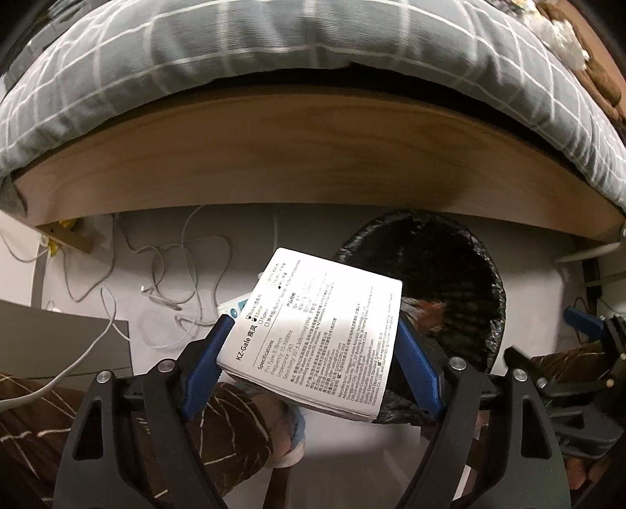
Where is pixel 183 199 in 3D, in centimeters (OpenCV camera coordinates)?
(-16.6, -7.5, 27.8)

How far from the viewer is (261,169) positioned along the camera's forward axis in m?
0.228

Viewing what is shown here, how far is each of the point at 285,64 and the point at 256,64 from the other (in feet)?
0.054

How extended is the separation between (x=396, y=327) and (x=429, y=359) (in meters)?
0.026

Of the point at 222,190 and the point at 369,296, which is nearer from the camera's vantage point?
the point at 369,296

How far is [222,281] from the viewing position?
520 millimetres

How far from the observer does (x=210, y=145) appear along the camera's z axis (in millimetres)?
185

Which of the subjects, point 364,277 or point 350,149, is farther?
point 350,149

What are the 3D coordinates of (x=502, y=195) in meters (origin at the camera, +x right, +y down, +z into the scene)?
(0.260, -0.084, 0.243)

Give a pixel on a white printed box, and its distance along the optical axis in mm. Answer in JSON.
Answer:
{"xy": [317, 337], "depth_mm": 96}

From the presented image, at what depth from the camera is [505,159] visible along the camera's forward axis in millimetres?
176

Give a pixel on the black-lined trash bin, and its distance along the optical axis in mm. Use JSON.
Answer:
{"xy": [489, 274], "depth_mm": 286}

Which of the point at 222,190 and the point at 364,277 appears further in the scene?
the point at 222,190

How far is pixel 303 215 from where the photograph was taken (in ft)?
1.829

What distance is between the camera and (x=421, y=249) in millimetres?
353

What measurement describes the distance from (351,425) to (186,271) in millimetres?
524

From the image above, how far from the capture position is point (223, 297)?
1.675ft

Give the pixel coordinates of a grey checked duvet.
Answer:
[273,46]

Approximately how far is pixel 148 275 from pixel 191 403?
23.30 inches

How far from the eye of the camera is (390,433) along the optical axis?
440 mm
